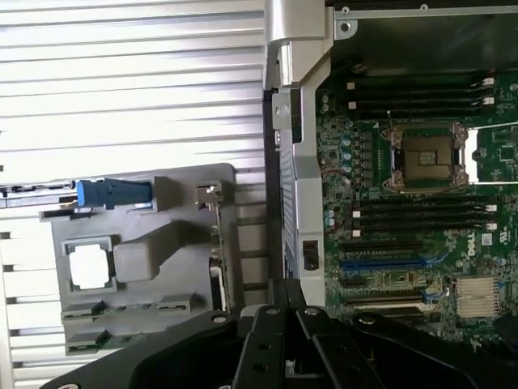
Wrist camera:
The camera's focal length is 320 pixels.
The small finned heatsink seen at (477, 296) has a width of 46 millimetres.
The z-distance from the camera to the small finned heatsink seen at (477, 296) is 359 millimetres.
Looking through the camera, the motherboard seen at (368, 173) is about 352 millimetres away.
